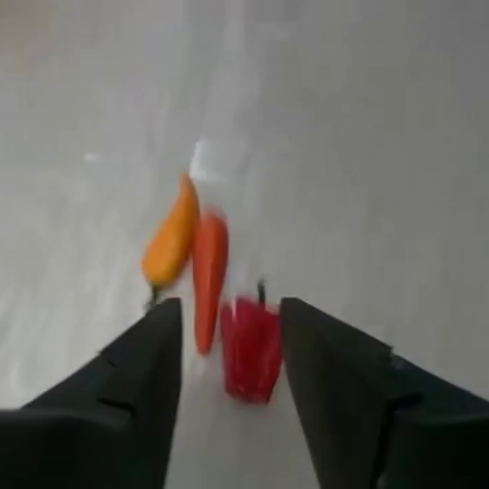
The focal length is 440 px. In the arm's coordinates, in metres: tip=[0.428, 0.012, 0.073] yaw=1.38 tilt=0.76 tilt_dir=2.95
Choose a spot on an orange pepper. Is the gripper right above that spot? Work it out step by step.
Orange pepper: pixel (209, 276)
Spot straight below the gripper: (221, 362)
Error right in the picture: about -0.004 m
Error up in the picture: about 0.035 m
Picture right, in the arm's axes = (cos(yaw), sin(yaw)) = (cos(1.38), sin(1.38)) = (0.190, 0.982)
Picture up, in the arm's axes = (-sin(yaw), cos(yaw)) = (-0.982, 0.190)
Move = error right * picture right + error up * picture up = -0.004 * (0.190, 0.982) + 0.035 * (-0.982, 0.190) = (-0.035, 0.003) m
New position = tip + move = (0.428, 0.012) + (-0.035, 0.003) = (0.393, 0.015) m
Length of the move = sqrt((-0.035)^2 + 0.003^2) = 0.035 m
Lined up (within 0.02 m)? 0.035 >= 0.02, so no
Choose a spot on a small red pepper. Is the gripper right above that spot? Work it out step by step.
Small red pepper: pixel (250, 348)
Spot straight below the gripper: (221, 362)
Error right in the picture: about 0.010 m
Error up in the picture: about 0.005 m
Picture right, in the arm's axes = (cos(yaw), sin(yaw)) = (cos(1.38), sin(1.38)) = (0.190, 0.982)
Picture up, in the arm's axes = (-sin(yaw), cos(yaw)) = (-0.982, 0.190)
Move = error right * picture right + error up * picture up = 0.010 * (0.190, 0.982) + 0.005 * (-0.982, 0.190) = (-0.003, 0.011) m
New position = tip + move = (0.428, 0.012) + (-0.003, 0.011) = (0.425, 0.023) m
Length of the move = sqrt((-0.003)^2 + 0.011^2) = 0.011 m
Lined up (within 0.02 m)? 0.011 < 0.02, so yes
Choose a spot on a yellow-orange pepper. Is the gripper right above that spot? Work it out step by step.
Yellow-orange pepper: pixel (171, 238)
Spot straight below the gripper: (221, 362)
Error right in the picture: about -0.019 m
Error up in the picture: about 0.051 m
Picture right, in the arm's axes = (cos(yaw), sin(yaw)) = (cos(1.38), sin(1.38)) = (0.190, 0.982)
Picture up, in the arm's axes = (-sin(yaw), cos(yaw)) = (-0.982, 0.190)
Move = error right * picture right + error up * picture up = -0.019 * (0.190, 0.982) + 0.051 * (-0.982, 0.190) = (-0.054, -0.009) m
New position = tip + move = (0.428, 0.012) + (-0.054, -0.009) = (0.374, 0.003) m
Length of the move = sqrt((-0.054)^2 + (-0.009)^2) = 0.055 m
Lined up (within 0.02 m)? 0.055 >= 0.02, so no
